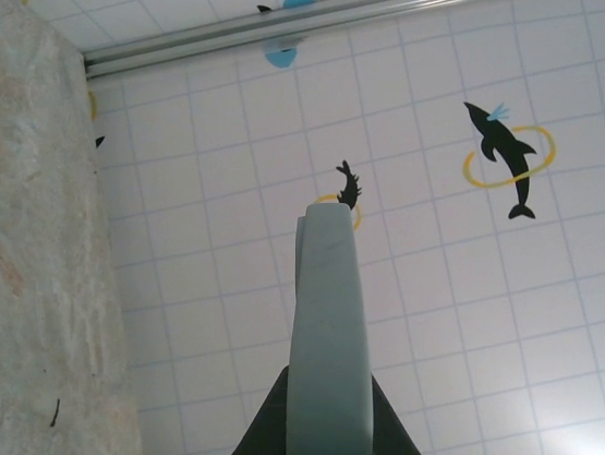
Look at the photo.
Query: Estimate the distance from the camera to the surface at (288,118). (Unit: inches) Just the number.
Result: 24.9
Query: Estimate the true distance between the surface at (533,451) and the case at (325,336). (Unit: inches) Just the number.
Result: 25.9
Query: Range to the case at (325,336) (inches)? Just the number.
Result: 2.9
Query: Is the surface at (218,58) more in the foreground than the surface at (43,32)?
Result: no
